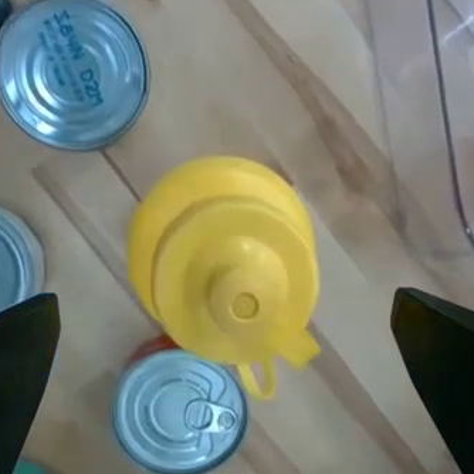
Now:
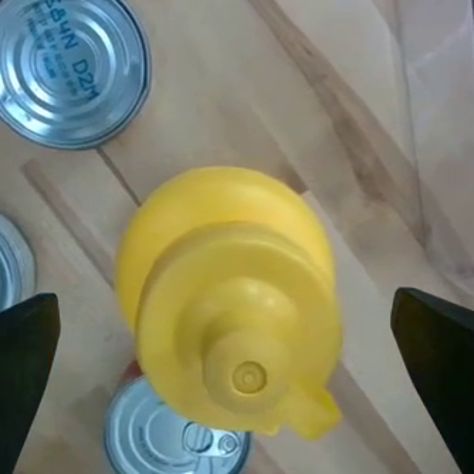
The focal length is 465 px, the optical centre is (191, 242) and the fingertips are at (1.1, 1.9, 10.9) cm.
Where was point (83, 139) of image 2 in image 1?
[88, 141]
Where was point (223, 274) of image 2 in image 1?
[221, 234]
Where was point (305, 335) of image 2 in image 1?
[289, 281]
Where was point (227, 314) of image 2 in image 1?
[226, 263]
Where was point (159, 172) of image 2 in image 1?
[157, 169]
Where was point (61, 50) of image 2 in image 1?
[69, 61]
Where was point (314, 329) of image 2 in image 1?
[295, 278]
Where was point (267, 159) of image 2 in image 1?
[256, 155]
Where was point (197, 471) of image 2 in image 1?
[199, 447]
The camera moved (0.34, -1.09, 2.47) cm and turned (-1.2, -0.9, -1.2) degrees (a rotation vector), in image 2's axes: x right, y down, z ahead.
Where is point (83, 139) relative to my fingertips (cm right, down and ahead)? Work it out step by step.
Match in image 1: (88, 141)
Lens distortion: small, but the parallax is too slight for a reliable depth
Depth by eye ≈ 23.3 cm
Right of the camera = (x - centre x) * depth / focal length = (83 - 191) * 23.3 / 465 = -5.4 cm
Down from the camera = (y - centre y) * depth / focal length = (139 - 242) * 23.3 / 465 = -5.2 cm
From the fingertips = (right, down, depth) - fingertips = (-5.4, -5.2, 23.3) - (1.1, 1.9, 10.9) = (-6.5, -7.1, 12.4) cm
If I closed now, would that point be between the fingertips? no
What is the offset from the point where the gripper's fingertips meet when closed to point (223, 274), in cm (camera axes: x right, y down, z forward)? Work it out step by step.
Match in image 1: (221, 234)
Lens distortion: small
Corrected for the turn = (221, 234) rotated by (1.2, 0.9, 1.2) degrees = (229, 225)
Shift in y = 225 - 274 = -49 px
Pixels from centre = 225 - 242 = -17 px
Depth = (focal length * move down - pixels from centre * move ahead) / shift = (465 * (-1.09) - (-17) * 2.47) / (-49) = (-506.85 - (-41.99)) / (-49) = -464.86 / (-49) = 9.5 cm
Right of the camera = (x - centre x) * depth / focal length = (223 - 191) * 9.5 / 465 = 0.7 cm
Down from the camera = (y - centre y) * depth / focal length = (274 - 242) * 9.5 / 465 = 0.7 cm
From the fingertips = (right, down, depth) - fingertips = (0.7, 0.7, 9.5) - (1.1, 1.9, 10.9) = (-0.4, -1.2, -1.4) cm
If I closed now, would that point be between the fingertips? maybe
